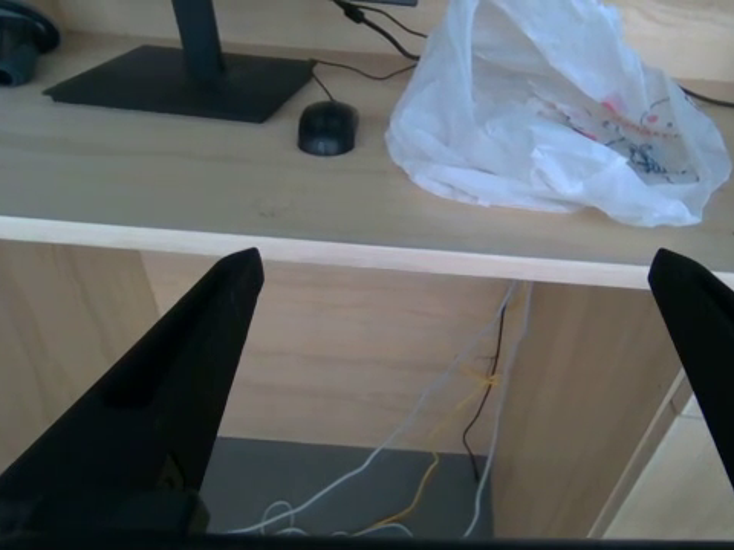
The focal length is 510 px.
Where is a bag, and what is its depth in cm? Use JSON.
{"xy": [540, 124], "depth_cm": 32.9}
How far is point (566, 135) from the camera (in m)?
0.320
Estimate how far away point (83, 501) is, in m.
0.065
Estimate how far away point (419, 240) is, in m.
0.344
